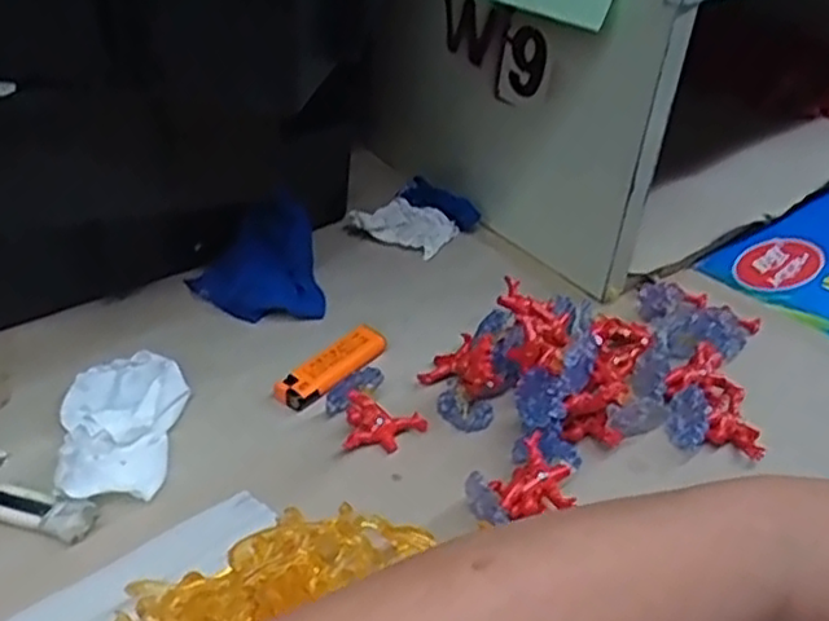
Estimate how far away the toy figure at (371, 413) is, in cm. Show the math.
Edge pixels: (344, 378), (393, 452)
True span ≈ 5.2 cm
Apparent span = √((393 − 344)² + (452 − 378)²) = 89 px
Focal length ≈ 830 px
Depth = focal length × true span ÷ apparent span = 830 × 5.2 ÷ 89 = 48.5 cm
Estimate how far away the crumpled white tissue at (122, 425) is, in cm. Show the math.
Edge pixels: (144, 350), (145, 501)
True span ≈ 8.6 cm
Apparent span = √((145 − 144)² + (501 − 350)²) = 151 px
Depth = focal length × true span ÷ apparent span = 830 × 8.6 ÷ 151 = 47.3 cm
